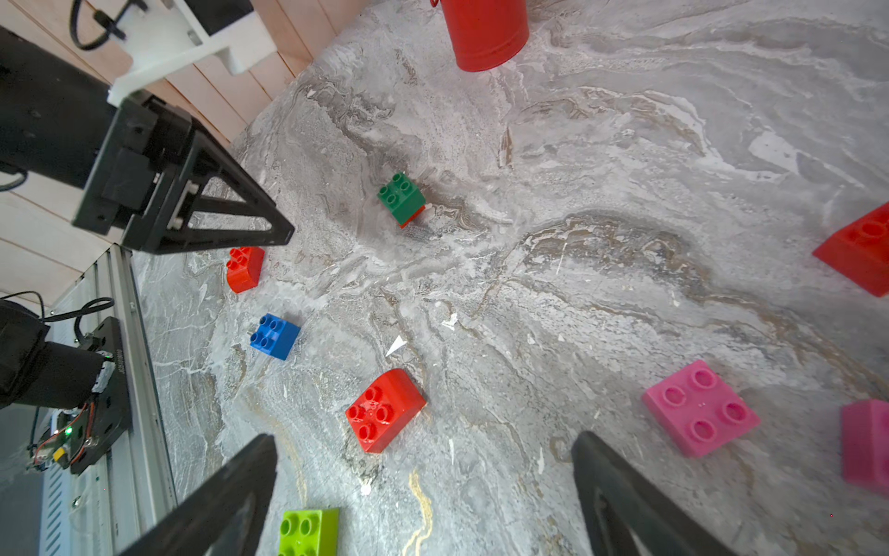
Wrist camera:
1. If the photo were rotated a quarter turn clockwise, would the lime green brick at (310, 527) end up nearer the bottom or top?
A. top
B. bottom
A
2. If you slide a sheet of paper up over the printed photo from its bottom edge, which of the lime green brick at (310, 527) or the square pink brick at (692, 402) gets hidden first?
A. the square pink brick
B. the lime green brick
B
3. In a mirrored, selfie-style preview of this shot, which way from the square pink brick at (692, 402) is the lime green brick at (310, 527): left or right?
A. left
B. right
B
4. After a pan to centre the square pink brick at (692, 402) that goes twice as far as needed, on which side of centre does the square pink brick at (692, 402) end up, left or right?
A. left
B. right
A
